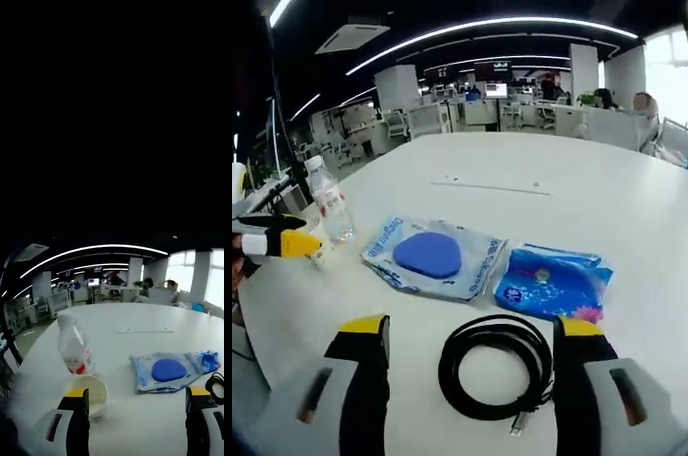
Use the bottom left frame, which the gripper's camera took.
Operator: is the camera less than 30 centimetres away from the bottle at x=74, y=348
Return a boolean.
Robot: True
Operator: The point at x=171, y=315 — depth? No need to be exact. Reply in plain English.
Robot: It's about 64 centimetres away.
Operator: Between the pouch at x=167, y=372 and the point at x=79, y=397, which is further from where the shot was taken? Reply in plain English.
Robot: The pouch at x=167, y=372 is further.
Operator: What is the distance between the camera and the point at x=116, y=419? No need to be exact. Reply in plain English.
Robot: Around 16 centimetres.
